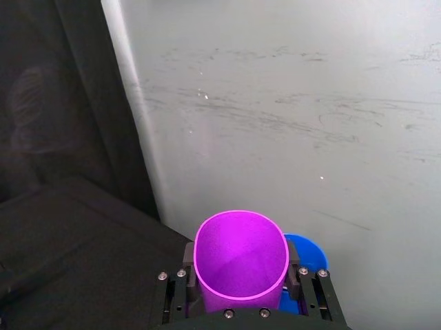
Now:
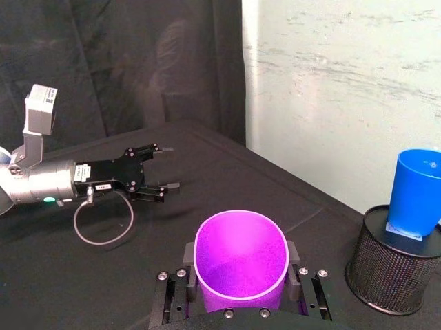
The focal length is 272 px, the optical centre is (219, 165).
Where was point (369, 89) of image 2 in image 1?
[252, 123]
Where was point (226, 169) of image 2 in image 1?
[106, 245]
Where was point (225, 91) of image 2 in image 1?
[111, 137]
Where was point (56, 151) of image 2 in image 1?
out of view
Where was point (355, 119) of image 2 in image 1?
[246, 153]
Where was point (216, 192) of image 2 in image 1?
[89, 285]
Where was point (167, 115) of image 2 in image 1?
[41, 177]
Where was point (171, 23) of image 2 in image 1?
[20, 71]
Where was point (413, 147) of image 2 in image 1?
[302, 177]
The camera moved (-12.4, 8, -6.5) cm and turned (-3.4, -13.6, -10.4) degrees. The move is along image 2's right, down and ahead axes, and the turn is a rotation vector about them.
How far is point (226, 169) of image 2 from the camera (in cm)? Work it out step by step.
Match in image 1: (106, 245)
Lens distortion: small
With the camera's turn undone = (106, 245) rotated by (3.4, 13.6, 10.4) degrees = (167, 209)
Disparity in x = 167 − 226 = -59 px
Pixels from centre = 167 − 219 = -52 px
Depth = (focal length × move right − pixels from centre × move ahead) / disparity = (272 × (-12.4) − (-52) × (-6.5)) / (-59) = (-3372.8 − 338) / (-59) = -3710.8 / (-59) = 62.9 cm
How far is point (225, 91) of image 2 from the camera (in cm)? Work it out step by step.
Match in image 1: (111, 137)
Lens distortion: small
With the camera's turn undone = (111, 137) rotated by (3.4, 13.6, 10.4) degrees = (187, 110)
Disparity in x = 187 − 225 = -38 px
Pixels from centre = 187 − 219 = -32 px
Depth = (focal length × move right − pixels from centre × move ahead) / disparity = (272 × (-12.4) − (-32) × (-6.5)) / (-38) = (-3372.8 − 208) / (-38) = -3580.8 / (-38) = 94.2 cm
